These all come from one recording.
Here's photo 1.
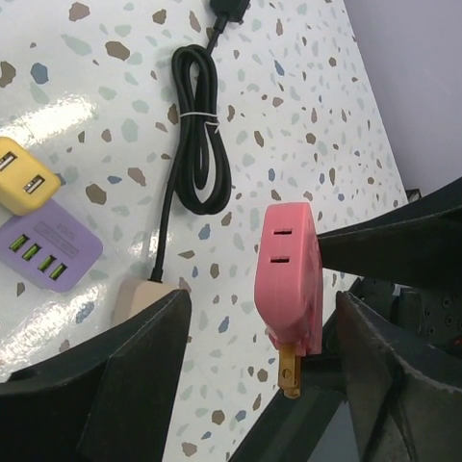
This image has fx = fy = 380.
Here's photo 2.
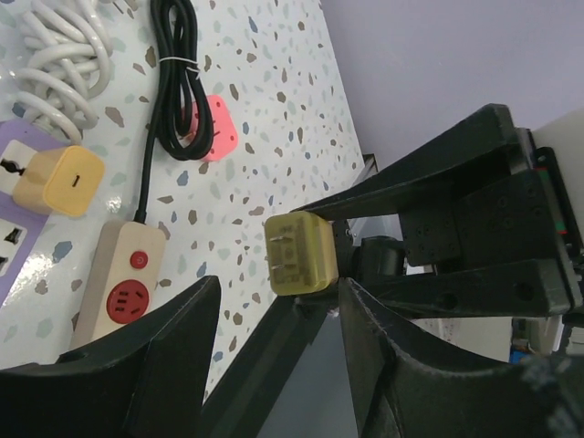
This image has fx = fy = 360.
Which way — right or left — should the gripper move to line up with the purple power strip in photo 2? left
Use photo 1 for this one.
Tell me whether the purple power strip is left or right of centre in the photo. left
